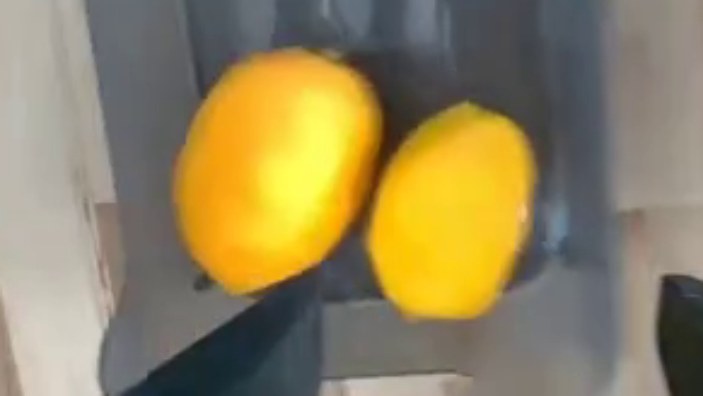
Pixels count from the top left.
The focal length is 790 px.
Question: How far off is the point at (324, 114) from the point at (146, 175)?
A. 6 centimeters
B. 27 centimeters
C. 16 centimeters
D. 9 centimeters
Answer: D

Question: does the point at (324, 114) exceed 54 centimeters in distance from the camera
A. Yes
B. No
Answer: B

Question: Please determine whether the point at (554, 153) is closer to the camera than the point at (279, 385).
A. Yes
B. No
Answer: B

